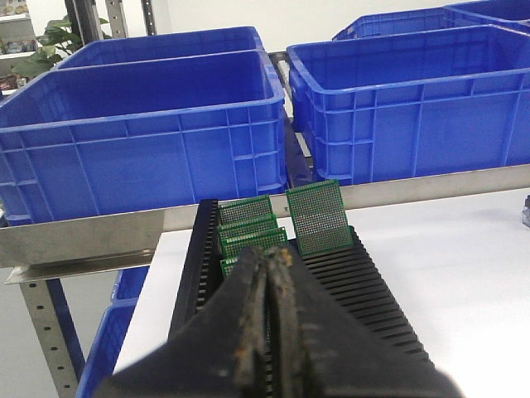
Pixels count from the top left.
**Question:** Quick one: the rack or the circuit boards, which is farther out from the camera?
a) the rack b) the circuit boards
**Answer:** b

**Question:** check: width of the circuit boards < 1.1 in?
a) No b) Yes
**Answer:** a

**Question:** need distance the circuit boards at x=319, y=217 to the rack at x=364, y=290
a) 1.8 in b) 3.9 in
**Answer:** b

